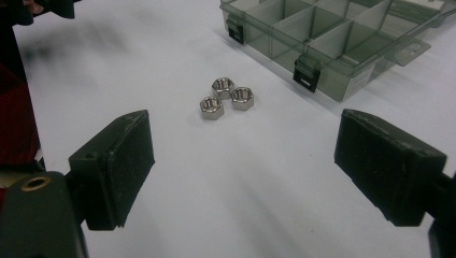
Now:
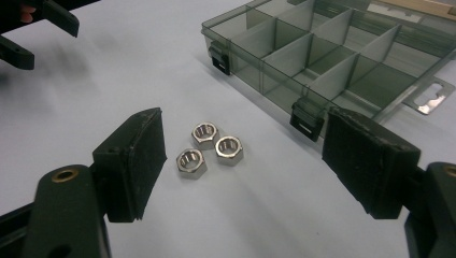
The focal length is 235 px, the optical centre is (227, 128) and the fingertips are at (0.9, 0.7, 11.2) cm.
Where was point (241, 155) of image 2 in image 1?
[252, 103]
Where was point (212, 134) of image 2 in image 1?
[228, 87]
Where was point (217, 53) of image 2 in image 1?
[233, 24]
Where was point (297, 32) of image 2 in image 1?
[302, 6]
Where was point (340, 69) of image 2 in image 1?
[337, 33]
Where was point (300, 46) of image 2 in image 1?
[304, 17]
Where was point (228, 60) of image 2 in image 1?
[242, 30]
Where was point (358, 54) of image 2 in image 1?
[352, 21]
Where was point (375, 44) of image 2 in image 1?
[369, 14]
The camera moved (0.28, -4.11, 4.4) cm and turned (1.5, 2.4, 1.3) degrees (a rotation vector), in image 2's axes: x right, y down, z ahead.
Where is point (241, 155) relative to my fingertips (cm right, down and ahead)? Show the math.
In image 1: (252, 103)
Lens distortion: small
With the camera's turn undone = (252, 103) rotated by (-1.5, -2.4, -1.3) degrees = (242, 109)
Shift in y = 109 - 155 = -46 px
Pixels from centre = 109 - 128 = -19 px
Depth = (focal length × move down - pixels from centre × move ahead) / shift = (235 × (-4.11) - (-19) × 4.4) / (-46) = (-965.85 - (-83.6)) / (-46) = -882.25 / (-46) = 19.2 cm
Right of the camera = (x - centre x) × depth / focal length = (241 - 227) × 19.2 / 235 = 1.1 cm
Down from the camera = (y - centre y) × depth / focal length = (155 - 128) × 19.2 / 235 = 2.2 cm
Offset = (right, down, depth) - fingertips = (1.1, 2.2, 19.2) - (0.9, 0.7, 11.2) = (0.2, 1.5, 8.0) cm
Between the fingers? no
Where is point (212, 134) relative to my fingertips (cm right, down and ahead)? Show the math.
In image 1: (228, 87)
Lens distortion: small
With the camera's turn undone = (228, 87) rotated by (-1.5, -2.4, -1.3) degrees = (217, 93)
Shift in y = 93 - 134 = -41 px
Pixels from centre = 93 - 128 = -35 px
Depth = (focal length × move down - pixels from centre × move ahead) / shift = (235 × (-4.11) - (-35) × 4.4) / (-41) = (-965.85 - (-154)) / (-41) = -811.85 / (-41) = 19.8 cm
Right of the camera = (x - centre x) × depth / focal length = (212 - 227) × 19.8 / 235 = -1.3 cm
Down from the camera = (y - centre y) × depth / focal length = (134 - 128) × 19.8 / 235 = 0.5 cm
Offset = (right, down, depth) - fingertips = (-1.3, 0.5, 19.8) - (0.9, 0.7, 11.2) = (-2.2, -0.2, 8.6) cm
Between the fingers? no
